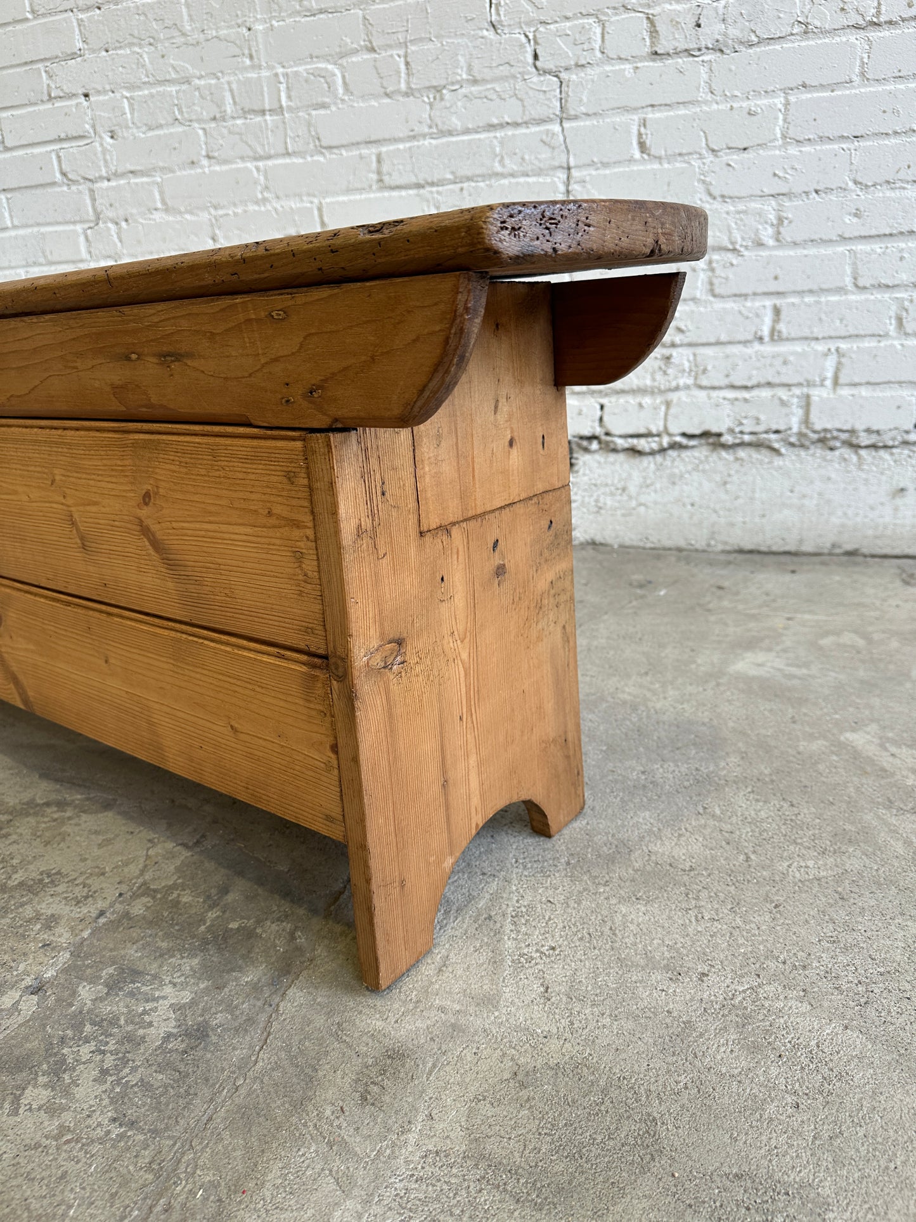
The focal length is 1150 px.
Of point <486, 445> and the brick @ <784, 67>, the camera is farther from the brick @ <784, 67>.
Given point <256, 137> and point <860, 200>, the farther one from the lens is point <256, 137>.
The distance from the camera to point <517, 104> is 1.59 m.
